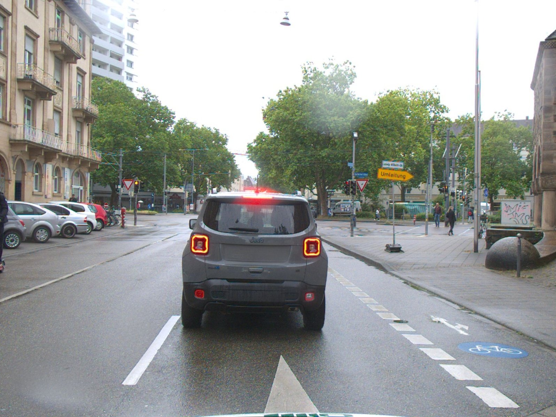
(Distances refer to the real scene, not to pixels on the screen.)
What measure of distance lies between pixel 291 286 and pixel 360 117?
67.9m

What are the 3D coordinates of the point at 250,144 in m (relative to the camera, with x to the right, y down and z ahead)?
(-3.92, -8.59, 78.54)

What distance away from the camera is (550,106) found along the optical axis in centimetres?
1880

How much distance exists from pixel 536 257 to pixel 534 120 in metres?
12.6

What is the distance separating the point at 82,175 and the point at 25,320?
41.4m

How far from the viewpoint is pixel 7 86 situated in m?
32.0

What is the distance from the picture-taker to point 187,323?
6.30 m

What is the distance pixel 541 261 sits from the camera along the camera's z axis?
44.9 ft

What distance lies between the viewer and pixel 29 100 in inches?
1403

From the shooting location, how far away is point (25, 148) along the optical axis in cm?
3270

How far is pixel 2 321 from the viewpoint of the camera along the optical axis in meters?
7.34

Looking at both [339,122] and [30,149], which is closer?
[30,149]

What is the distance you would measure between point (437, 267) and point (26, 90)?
92.9 feet

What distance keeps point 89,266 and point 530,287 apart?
1021 cm

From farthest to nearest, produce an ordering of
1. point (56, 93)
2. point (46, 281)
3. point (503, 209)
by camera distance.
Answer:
1. point (503, 209)
2. point (56, 93)
3. point (46, 281)

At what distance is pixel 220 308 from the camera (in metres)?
6.36

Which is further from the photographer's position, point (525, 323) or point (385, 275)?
point (385, 275)

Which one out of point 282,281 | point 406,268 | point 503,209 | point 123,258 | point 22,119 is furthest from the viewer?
point 503,209

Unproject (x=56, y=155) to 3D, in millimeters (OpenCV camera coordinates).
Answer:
(-14922, -3416, 37824)

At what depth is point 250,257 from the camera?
21.1ft

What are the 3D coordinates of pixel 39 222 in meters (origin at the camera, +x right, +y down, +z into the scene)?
(-9.17, 0.51, 21.59)

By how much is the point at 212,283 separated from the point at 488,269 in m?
9.34
